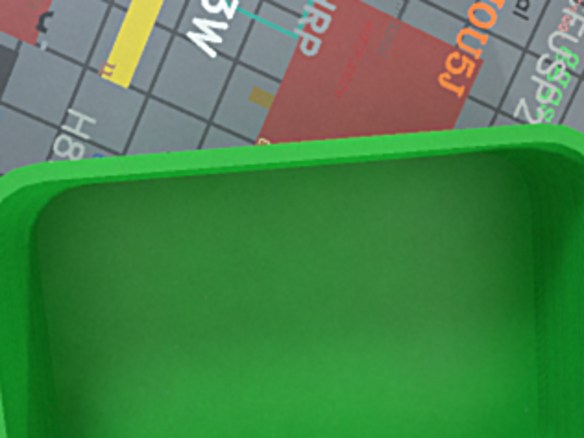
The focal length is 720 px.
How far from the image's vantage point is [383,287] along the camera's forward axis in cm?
31.3

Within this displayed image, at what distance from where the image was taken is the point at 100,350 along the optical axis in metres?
0.305

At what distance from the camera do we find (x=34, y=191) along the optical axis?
0.846 feet

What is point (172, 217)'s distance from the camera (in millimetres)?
305

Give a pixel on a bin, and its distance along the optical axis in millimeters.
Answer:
[302, 350], 311 millimeters

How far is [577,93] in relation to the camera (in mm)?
320
